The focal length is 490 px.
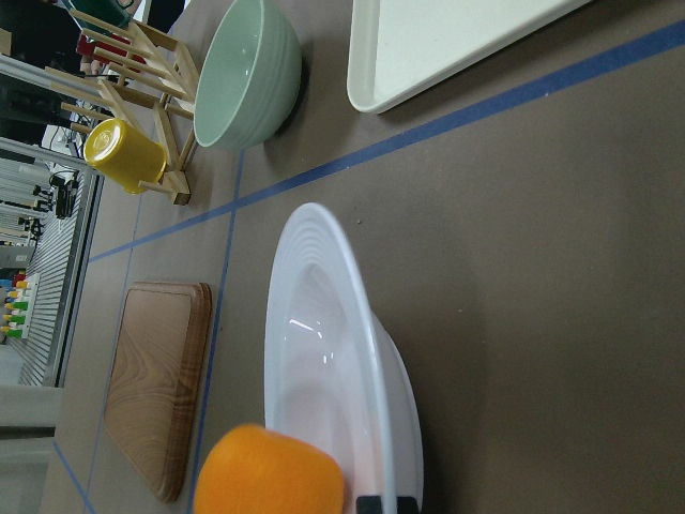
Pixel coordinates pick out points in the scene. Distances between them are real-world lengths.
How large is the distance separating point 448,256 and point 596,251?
7.4 cm

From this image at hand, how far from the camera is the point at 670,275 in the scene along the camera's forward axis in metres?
0.167

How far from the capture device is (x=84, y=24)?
2.205ft

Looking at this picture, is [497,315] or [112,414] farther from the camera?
[112,414]

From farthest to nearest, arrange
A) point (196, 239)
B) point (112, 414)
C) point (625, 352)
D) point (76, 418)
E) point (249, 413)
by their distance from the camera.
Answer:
point (76, 418), point (112, 414), point (196, 239), point (249, 413), point (625, 352)

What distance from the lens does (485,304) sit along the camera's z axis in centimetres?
22.5

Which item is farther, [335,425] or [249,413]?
[249,413]

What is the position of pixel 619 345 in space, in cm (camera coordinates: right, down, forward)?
(9.9, 3.2, 17.6)

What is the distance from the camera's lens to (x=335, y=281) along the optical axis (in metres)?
0.263

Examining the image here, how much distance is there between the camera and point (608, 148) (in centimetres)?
19.4

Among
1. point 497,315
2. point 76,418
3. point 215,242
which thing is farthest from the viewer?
point 76,418

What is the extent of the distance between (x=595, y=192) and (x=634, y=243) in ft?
0.087

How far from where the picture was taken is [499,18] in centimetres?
24.9

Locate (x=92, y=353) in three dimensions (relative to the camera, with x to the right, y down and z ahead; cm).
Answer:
(-46.1, 18.2, 90.8)

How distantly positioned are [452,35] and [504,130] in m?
0.074

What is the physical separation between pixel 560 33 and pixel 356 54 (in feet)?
0.489

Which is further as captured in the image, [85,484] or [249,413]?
[85,484]

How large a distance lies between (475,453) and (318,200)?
8.30 inches

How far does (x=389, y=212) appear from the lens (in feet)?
0.971

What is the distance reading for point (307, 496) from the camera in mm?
204

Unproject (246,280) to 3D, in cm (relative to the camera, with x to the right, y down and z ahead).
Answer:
(-8.6, 2.2, 44.0)

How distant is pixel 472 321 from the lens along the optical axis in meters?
0.229

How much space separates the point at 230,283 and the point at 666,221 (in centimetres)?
37.0
